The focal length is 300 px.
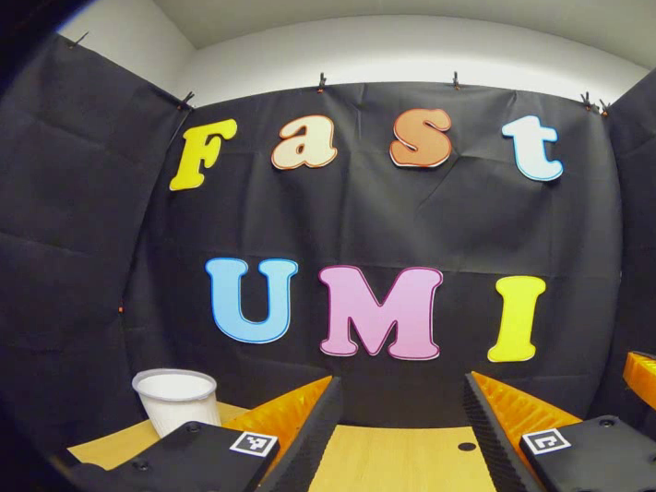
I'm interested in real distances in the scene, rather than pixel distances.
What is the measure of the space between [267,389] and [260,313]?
0.312 m

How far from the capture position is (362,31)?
1.264m

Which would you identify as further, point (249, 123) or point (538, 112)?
point (249, 123)

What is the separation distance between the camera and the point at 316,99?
0.985m

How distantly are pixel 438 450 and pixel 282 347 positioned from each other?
1.983 ft

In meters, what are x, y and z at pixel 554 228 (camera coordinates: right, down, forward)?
(0.671, -0.068, 0.692)

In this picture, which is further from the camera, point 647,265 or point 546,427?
point 647,265

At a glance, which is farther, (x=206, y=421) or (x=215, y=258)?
(x=215, y=258)

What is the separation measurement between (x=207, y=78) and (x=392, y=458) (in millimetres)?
2274

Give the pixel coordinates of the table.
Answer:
(408, 491)

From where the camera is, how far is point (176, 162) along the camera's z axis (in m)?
1.153

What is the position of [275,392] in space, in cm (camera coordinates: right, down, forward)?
(-21.1, 56.6, 90.4)

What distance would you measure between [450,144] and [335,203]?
424mm

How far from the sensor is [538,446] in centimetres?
4.9

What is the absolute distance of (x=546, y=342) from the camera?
664 millimetres

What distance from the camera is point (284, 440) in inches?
3.26

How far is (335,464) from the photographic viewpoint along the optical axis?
1.941 ft

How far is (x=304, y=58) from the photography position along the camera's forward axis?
1.293 metres
